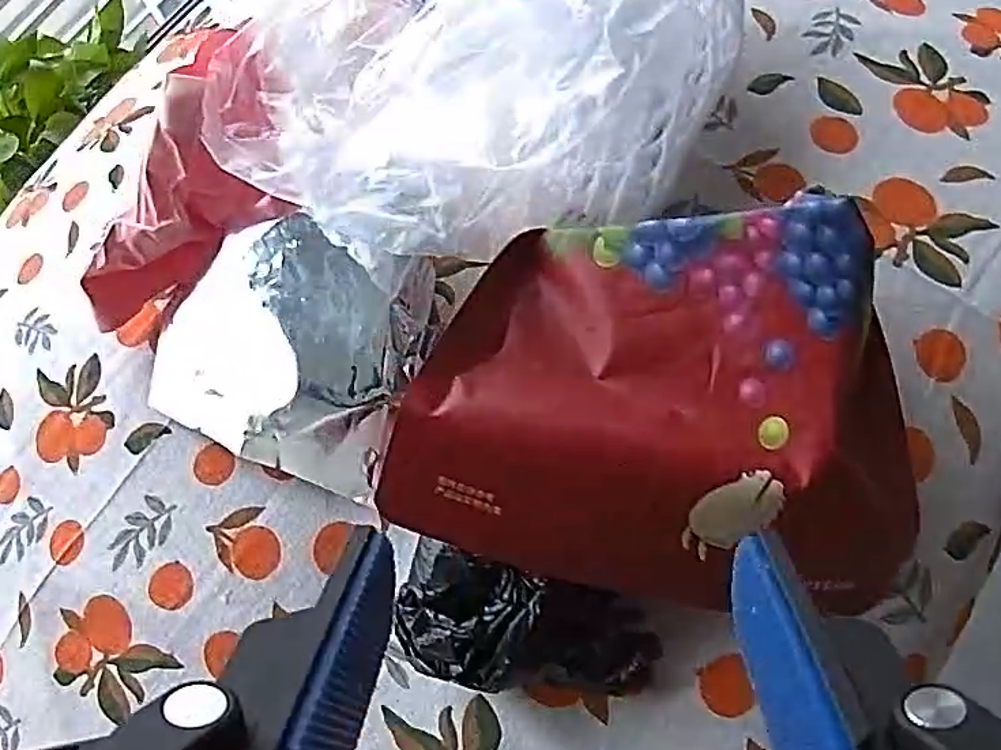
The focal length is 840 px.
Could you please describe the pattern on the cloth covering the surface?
The cloth is white with a print of orange fruits and leaves.
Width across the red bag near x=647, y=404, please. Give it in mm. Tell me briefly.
The red bag near x=647, y=404: about 151 mm.
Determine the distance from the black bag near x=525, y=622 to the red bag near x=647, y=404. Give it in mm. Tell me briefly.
~72 mm
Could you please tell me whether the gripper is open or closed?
It is open.
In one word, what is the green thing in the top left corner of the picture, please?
Plant
